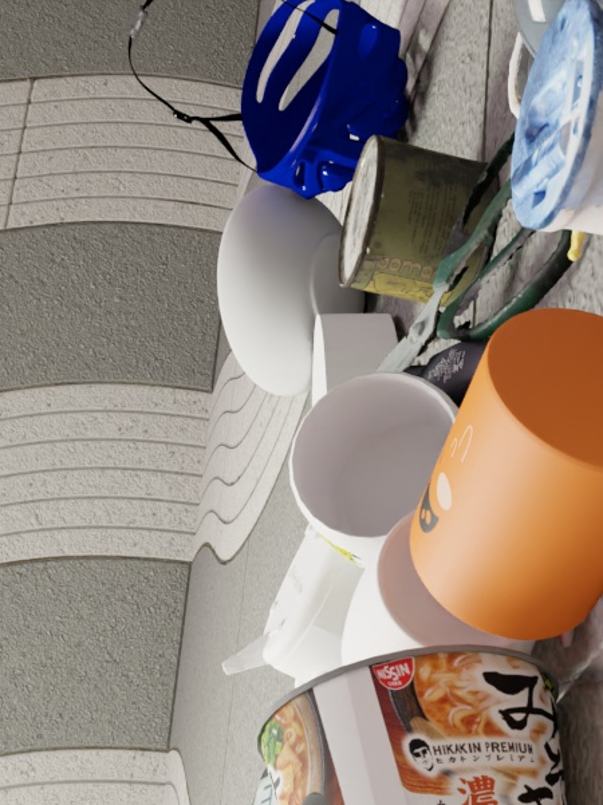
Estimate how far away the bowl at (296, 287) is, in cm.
102.7
